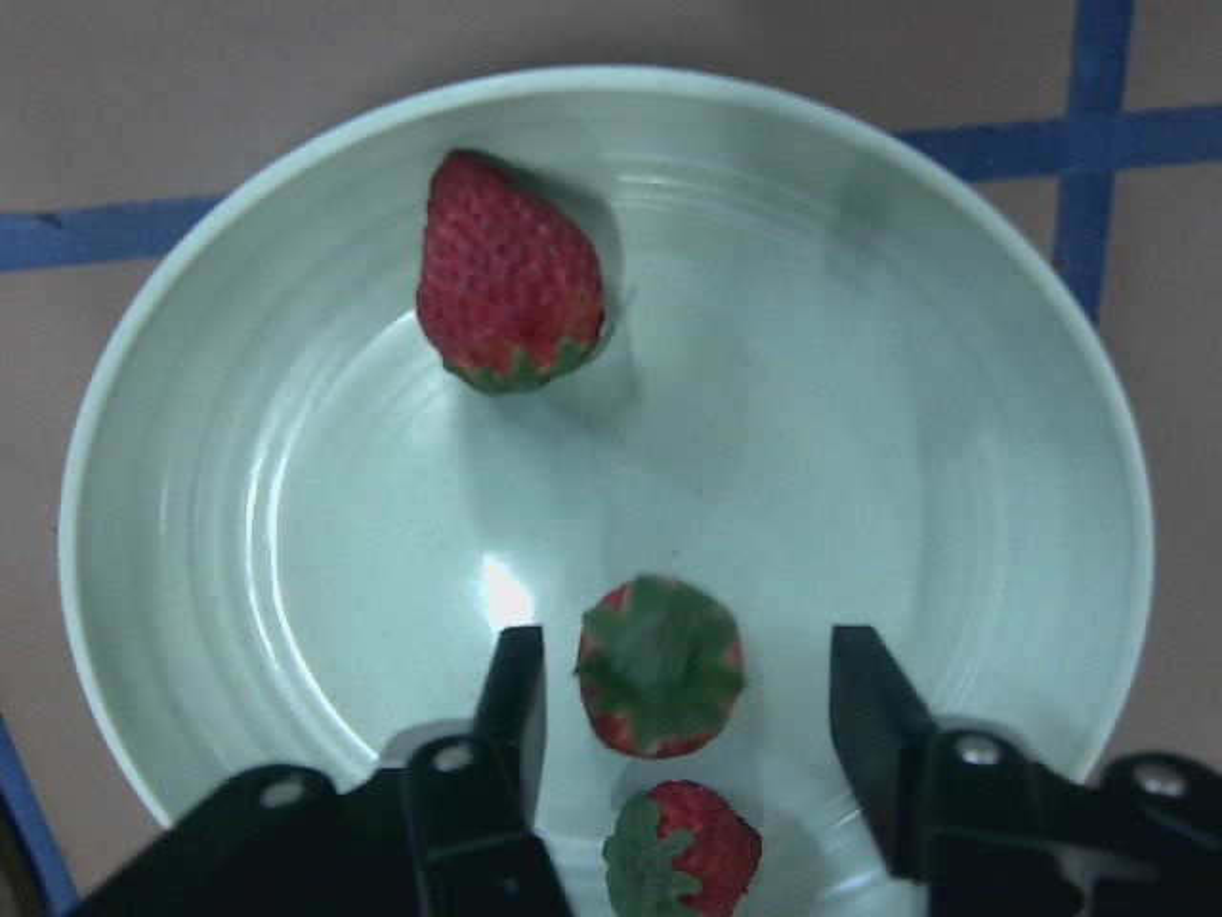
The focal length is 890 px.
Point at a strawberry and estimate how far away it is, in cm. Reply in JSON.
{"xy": [510, 276], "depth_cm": 13.9}
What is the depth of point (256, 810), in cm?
9.9
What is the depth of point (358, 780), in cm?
19.3
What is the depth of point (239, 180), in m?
0.160
